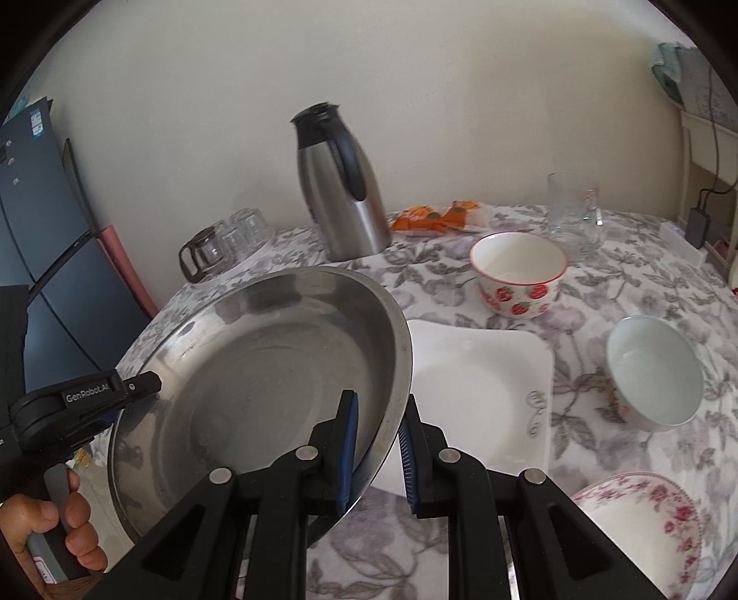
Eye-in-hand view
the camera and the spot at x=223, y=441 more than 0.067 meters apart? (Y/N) Y
